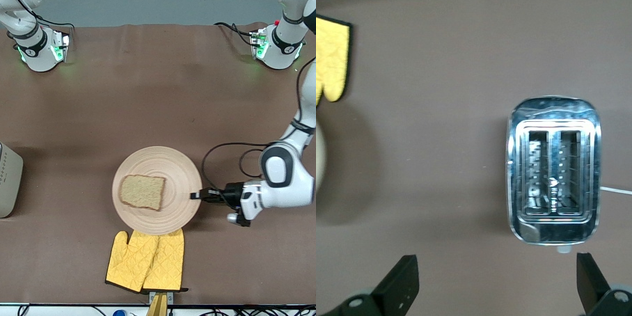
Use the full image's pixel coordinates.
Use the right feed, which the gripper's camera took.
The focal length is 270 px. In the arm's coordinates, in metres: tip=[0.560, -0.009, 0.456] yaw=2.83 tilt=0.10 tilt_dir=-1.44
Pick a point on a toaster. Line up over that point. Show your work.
Toaster: at (554, 170)
Where the gripper would land: (514, 191)
Error right in the picture ≈ 0.065 m
Error up in the picture ≈ 0.035 m
Picture right, in the arm's axes = (cos(yaw), sin(yaw)) = (cos(2.83), sin(2.83)) = (-0.952, 0.307)
Picture up, in the arm's axes = (-sin(yaw), cos(yaw)) = (-0.307, -0.952)
Move = error right × picture right + error up × picture up = 0.065 × (-0.952, 0.307) + 0.035 × (-0.307, -0.952) = (-0.073, -0.013) m
Goal = tip + move = (0.560, -0.009) + (-0.073, -0.013) = (0.487, -0.022) m
Distance to move = √((-0.073)² + (-0.013)²) = 0.074 m
Lined up before moving (within 0.02 m)? 0.074 ≥ 0.02, so no
